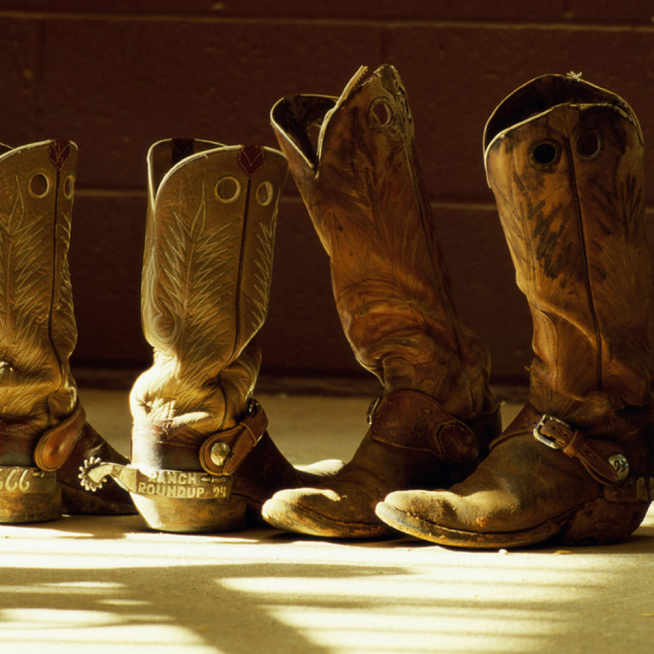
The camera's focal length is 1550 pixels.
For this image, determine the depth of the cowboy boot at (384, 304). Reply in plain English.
The estimated depth of the cowboy boot at (384, 304) from the camera is 141.7 centimetres.
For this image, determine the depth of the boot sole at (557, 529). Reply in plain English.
The estimated depth of the boot sole at (557, 529) from the camera is 130.4 centimetres.
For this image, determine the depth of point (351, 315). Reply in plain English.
The estimated depth of point (351, 315) from the camera is 143.2 centimetres.
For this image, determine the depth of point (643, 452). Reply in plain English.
The estimated depth of point (643, 452) from the camera is 132.0 centimetres.
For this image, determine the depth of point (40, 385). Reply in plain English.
The estimated depth of point (40, 385) from the camera is 138.4 centimetres.
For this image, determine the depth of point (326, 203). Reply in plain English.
The estimated depth of point (326, 203) from the camera is 140.1 centimetres.
